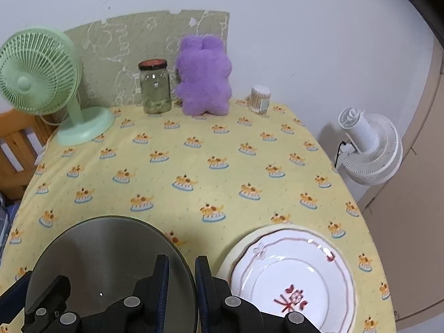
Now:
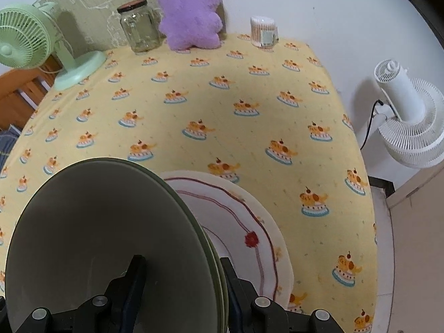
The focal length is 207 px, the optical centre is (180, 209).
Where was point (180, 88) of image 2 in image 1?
[217, 154]
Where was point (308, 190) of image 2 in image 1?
[331, 223]
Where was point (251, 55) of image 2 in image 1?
[256, 121]
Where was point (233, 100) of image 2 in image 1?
[263, 164]
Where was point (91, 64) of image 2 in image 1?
[102, 121]
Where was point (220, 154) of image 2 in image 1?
[275, 209]
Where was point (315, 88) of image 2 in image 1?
[308, 147]
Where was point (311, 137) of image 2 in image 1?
[319, 186]
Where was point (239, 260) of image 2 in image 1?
[326, 271]
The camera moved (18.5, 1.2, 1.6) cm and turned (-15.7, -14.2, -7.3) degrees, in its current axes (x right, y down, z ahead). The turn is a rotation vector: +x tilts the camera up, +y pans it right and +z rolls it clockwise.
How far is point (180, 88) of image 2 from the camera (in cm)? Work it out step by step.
Same point in image 1: (217, 154)
Lens distortion: too large to triangulate
Depth ~ 31.0 cm
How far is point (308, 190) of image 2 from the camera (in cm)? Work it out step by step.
Same point in image 1: (331, 223)
Lens distortion: too large to triangulate
Depth ~ 21.0 cm
